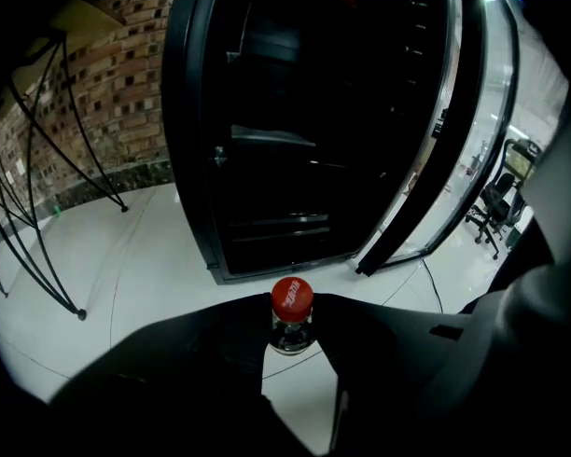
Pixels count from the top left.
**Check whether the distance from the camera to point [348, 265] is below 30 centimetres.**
nope

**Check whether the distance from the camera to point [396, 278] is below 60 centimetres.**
yep

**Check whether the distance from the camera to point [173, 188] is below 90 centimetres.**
yep

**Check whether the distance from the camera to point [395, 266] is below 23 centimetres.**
nope

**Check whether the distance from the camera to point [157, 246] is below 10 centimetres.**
nope

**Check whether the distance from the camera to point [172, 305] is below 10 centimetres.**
nope

